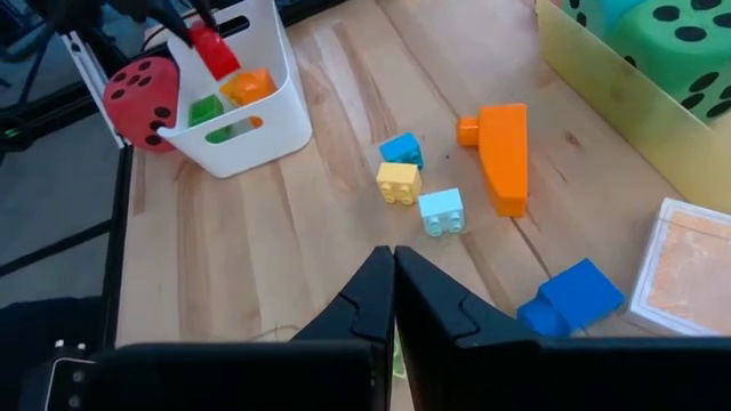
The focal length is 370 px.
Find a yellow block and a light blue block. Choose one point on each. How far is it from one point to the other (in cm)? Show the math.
Yellow block: pixel (396, 178), depth ≈ 31.0 cm
Light blue block: pixel (440, 204), depth ≈ 28.6 cm
Gap across the image ≈ 3.8 cm
Depth gap = 31.0 - 28.6 = 2.4 cm
Straight-line distance = √(gap across the image² + depth gap²) = √(3.8² + 2.4²) = 4.5 cm
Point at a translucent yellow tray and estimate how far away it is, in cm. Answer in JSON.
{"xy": [687, 148], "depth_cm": 25.0}
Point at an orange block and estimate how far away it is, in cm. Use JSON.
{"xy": [493, 131], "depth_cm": 30.8}
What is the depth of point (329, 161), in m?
0.38
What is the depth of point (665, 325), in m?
0.22
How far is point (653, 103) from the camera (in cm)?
25.9
